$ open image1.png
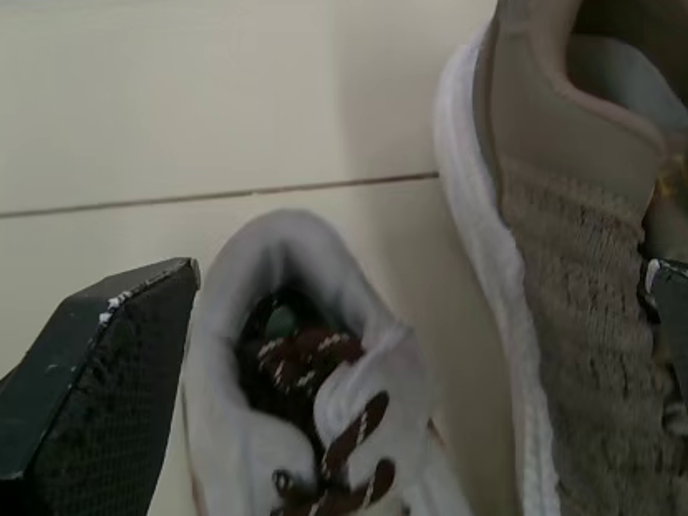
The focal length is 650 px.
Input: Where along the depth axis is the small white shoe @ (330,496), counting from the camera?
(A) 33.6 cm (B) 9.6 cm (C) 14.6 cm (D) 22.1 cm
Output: C
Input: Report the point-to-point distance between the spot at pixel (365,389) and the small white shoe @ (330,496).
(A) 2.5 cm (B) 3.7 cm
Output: A
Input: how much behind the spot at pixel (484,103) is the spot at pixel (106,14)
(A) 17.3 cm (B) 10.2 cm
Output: B
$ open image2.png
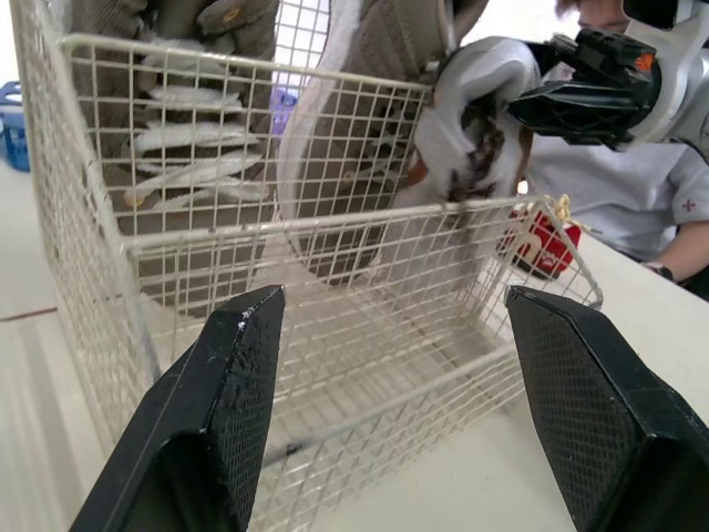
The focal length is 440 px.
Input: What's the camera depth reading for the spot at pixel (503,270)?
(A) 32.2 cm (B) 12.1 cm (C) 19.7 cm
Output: A
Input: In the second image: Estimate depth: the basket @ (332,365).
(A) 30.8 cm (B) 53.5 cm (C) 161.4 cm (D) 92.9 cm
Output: A
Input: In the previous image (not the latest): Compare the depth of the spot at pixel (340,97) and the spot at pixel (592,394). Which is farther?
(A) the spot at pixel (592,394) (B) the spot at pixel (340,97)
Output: B
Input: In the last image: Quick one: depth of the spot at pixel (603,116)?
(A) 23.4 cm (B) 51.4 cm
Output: A
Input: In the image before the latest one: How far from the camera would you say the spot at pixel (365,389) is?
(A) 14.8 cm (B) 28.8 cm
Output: A
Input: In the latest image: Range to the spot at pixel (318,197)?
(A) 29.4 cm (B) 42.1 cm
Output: A
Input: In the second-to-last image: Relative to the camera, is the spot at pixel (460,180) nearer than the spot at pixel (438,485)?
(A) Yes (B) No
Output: B
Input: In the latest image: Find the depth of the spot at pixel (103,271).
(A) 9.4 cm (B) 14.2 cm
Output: B
